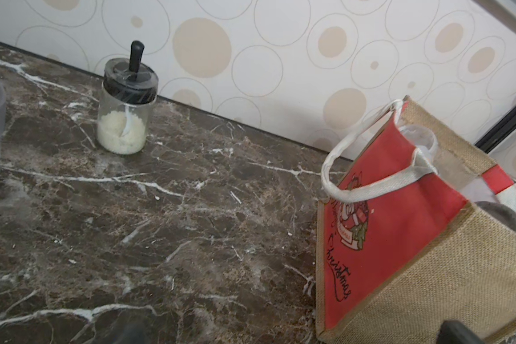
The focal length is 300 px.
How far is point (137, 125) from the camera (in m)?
0.408
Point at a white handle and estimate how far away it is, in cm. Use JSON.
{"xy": [419, 167], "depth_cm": 30.6}
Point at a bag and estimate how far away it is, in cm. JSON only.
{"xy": [419, 261], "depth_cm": 29.6}
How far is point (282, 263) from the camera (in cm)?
43.9
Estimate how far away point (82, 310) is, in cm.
28.8
